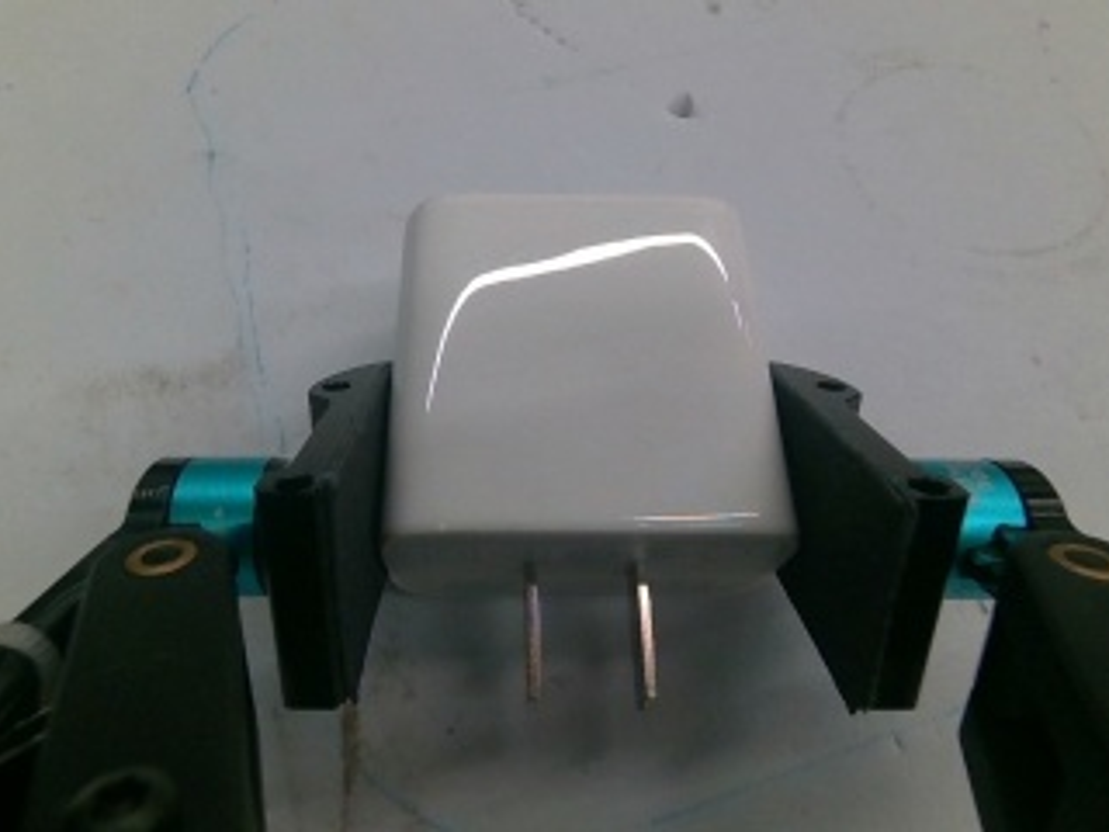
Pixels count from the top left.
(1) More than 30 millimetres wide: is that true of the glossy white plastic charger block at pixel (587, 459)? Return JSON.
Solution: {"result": true}
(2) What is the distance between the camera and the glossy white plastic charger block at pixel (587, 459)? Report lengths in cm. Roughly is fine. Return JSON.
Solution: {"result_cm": 8}
